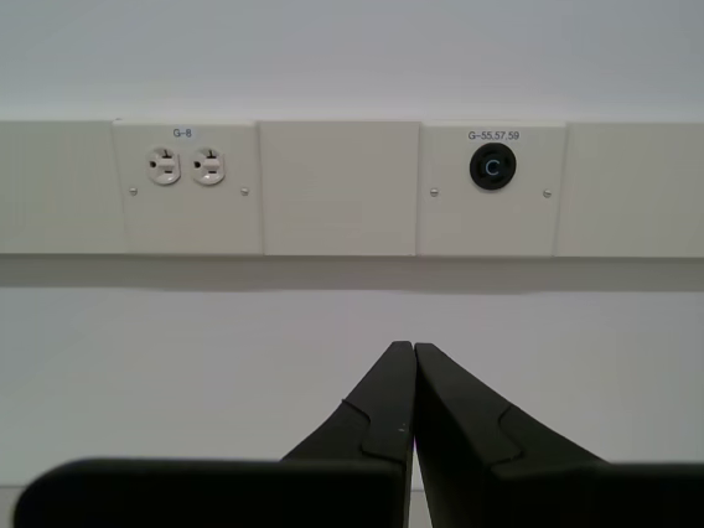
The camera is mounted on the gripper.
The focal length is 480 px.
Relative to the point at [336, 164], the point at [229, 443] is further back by 14.4 centimeters.
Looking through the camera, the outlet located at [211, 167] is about 43.6 centimeters away.
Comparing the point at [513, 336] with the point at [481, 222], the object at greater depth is the point at [513, 336].
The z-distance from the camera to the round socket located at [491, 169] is 42.8 centimeters.
